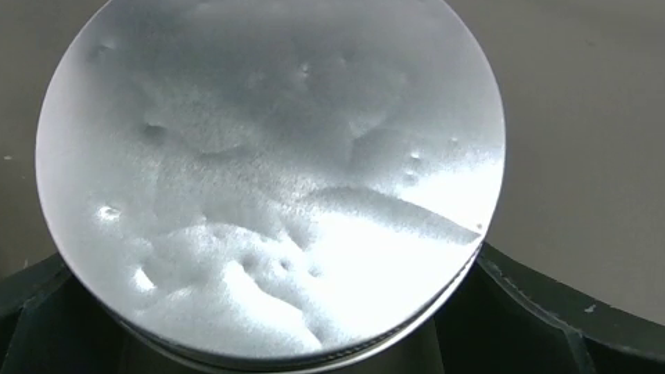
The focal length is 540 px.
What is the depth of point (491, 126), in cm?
9.1
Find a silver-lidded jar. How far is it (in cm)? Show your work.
Position in the image: (270, 157)
Opposite edges: (36, 157), (503, 157)
Size in the image = 503 - 36 = 467 px
Actual size ≈ 7.8 cm
Depth = focal length × actual size / size in the image = 540 × 7.8 / 467 = 9.0 cm
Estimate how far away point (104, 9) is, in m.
0.103
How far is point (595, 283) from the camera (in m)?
0.146
